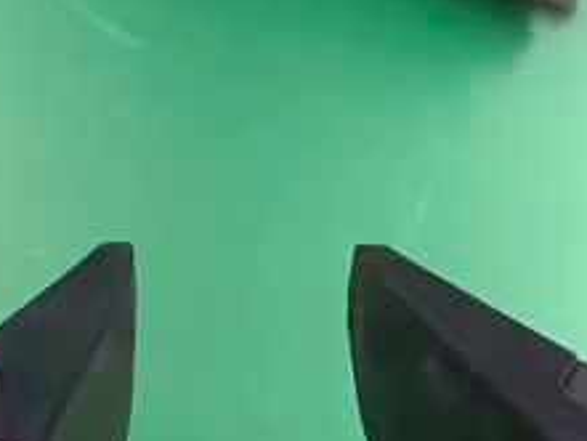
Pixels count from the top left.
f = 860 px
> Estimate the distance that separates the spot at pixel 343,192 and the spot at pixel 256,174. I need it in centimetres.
2.7
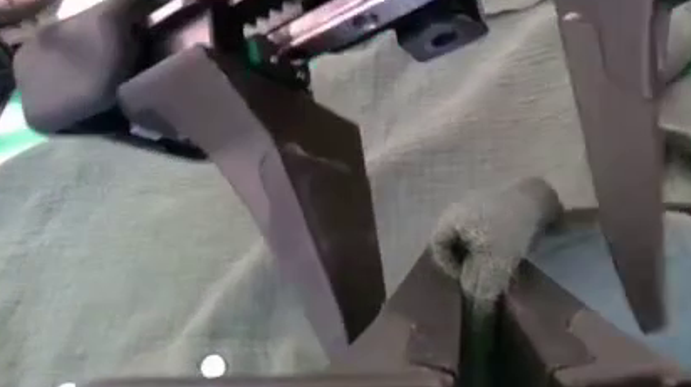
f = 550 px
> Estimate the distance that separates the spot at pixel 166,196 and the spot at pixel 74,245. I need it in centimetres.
7.4
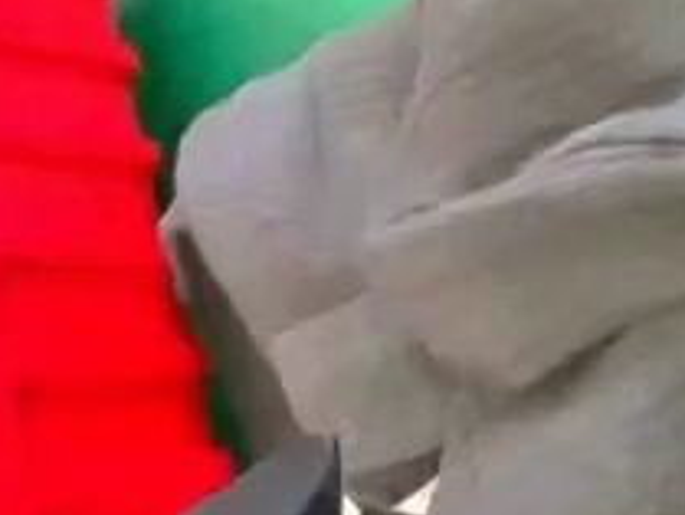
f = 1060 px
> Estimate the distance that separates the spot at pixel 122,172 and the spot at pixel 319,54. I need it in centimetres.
7.9
